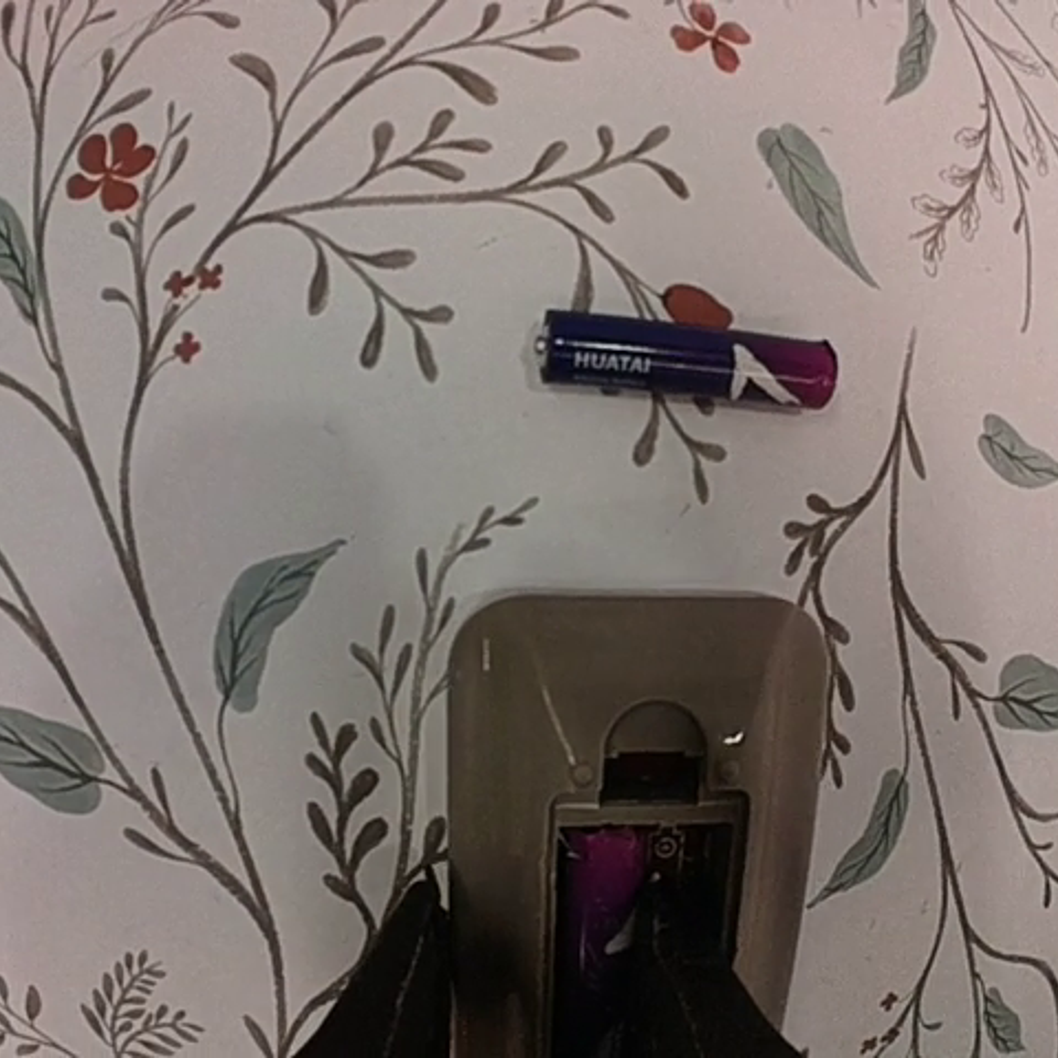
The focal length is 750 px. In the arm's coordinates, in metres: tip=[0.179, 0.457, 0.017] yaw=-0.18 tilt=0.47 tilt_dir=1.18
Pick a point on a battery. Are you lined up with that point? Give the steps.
Battery: pixel (585, 351)
Spot straight below the gripper: (537, 907)
Offset right in the picture ~ 0.009 m
Offset up in the picture ~ 0.076 m
Picture right, in the arm's axes = (cos(yaw), sin(yaw)) = (cos(-0.18), sin(-0.18)) = (0.984, -0.179)
Picture up, in the arm's axes = (-sin(yaw), cos(yaw)) = (0.179, 0.984)
Move = offset right * picture right + offset up * picture up = 0.009 * (0.984, -0.179) + 0.076 * (0.179, 0.984) = (0.022, 0.073) m
Target = tip + move = (0.179, 0.457) + (0.022, 0.073) = (0.201, 0.530) m
Length of the move = sqrt(0.022**2 + 0.073**2) = 0.076 m
Lined up (within 0.02 m)? 0.076 >= 0.02, so no
